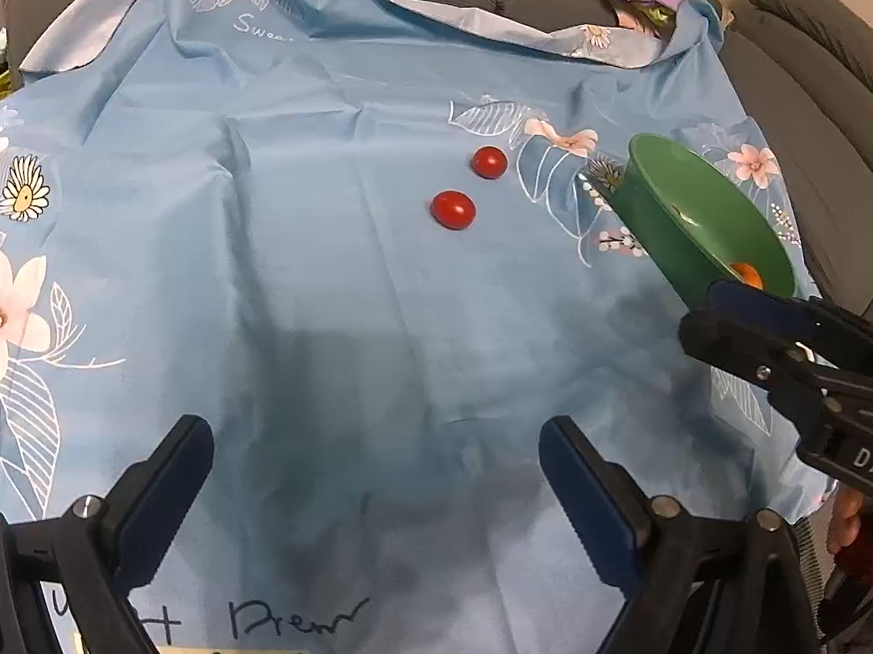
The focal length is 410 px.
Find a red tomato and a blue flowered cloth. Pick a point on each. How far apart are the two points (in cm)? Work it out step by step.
Red tomato: pixel (453, 209), depth ≈ 26.9 cm
Blue flowered cloth: pixel (194, 221), depth ≈ 21.1 cm
Difference across the image ≈ 15.3 cm
Depth difference = 26.9 - 21.1 = 5.8 cm
Distance = sqrt(difference across the image^2 + depth difference^2) = sqrt(15.3^2 + 5.8^2) = 16.4 cm
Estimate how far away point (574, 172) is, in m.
0.307
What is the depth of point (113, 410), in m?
0.162
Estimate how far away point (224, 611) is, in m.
0.121
